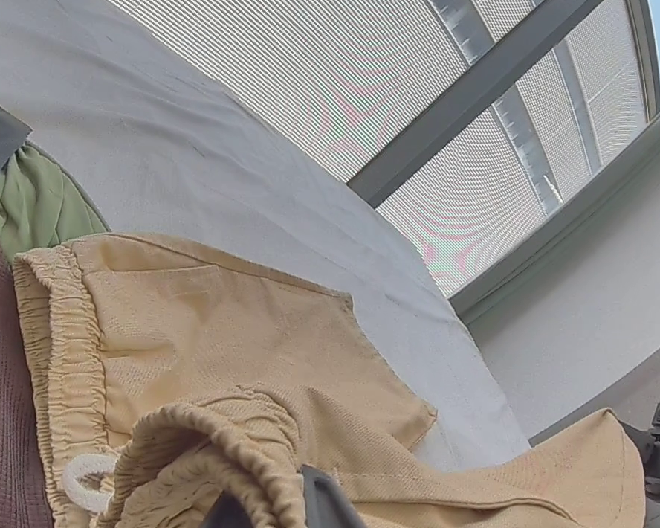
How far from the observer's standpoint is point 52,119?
0.303 meters

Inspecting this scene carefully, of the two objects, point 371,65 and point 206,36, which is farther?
point 371,65

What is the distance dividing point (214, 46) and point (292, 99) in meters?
0.334

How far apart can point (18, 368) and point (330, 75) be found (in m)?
1.346

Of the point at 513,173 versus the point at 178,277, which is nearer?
the point at 178,277

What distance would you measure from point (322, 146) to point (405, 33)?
1.719 feet

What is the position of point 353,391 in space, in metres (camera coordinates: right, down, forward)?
(0.029, 0.145, 0.429)

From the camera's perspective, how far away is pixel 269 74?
119.2cm

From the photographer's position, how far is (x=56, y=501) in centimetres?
11.5

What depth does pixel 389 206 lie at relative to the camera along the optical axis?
1.670 metres

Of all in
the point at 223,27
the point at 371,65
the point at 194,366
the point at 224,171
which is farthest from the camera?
the point at 371,65

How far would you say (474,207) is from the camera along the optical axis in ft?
6.018

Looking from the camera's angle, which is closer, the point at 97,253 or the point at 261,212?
the point at 97,253

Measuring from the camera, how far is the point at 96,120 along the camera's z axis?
14.40 inches

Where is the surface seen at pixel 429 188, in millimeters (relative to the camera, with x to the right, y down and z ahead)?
(439, -330, 1676)

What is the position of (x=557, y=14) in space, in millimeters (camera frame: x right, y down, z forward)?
(936, -985, 1286)

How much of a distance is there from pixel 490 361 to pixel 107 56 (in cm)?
222.8

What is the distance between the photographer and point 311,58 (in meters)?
1.204

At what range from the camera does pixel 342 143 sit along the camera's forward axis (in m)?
1.514

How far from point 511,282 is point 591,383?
70.5 centimetres

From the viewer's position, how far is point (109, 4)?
76.5cm

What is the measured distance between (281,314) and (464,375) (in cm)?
68.2

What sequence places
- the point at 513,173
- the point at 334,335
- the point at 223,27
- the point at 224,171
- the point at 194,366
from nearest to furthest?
1. the point at 194,366
2. the point at 334,335
3. the point at 224,171
4. the point at 223,27
5. the point at 513,173
